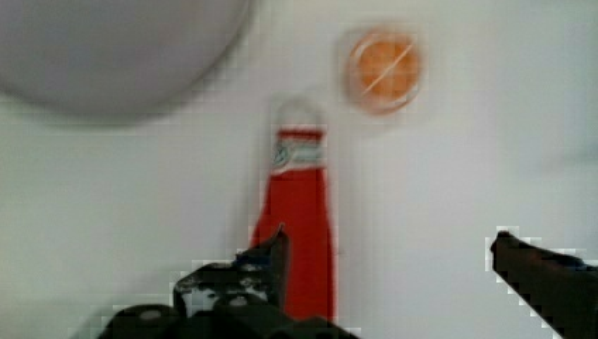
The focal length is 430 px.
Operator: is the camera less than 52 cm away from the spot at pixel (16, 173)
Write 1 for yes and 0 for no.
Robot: 1
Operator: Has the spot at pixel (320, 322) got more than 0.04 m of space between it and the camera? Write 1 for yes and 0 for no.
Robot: 1
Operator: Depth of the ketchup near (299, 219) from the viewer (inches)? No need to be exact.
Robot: The ketchup near (299, 219) sits about 11 in away.
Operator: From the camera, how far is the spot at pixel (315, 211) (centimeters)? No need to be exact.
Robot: Roughly 28 cm.
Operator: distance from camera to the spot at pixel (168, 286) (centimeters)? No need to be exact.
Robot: Depth: 29 cm.
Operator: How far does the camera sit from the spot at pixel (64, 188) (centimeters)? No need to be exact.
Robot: Maybe 30 cm.
